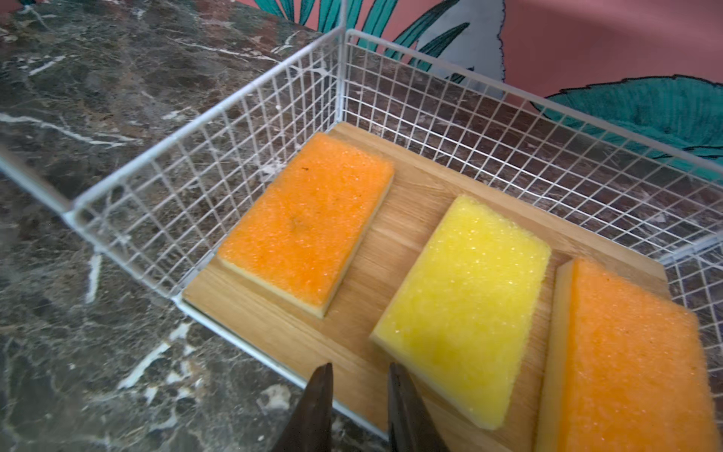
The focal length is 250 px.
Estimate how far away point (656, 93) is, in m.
0.290
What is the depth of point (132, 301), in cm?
15.4
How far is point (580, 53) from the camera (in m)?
0.295
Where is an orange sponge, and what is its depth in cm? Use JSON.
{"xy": [309, 223], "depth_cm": 15.9}
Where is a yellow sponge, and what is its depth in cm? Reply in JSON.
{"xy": [465, 305], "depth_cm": 14.0}
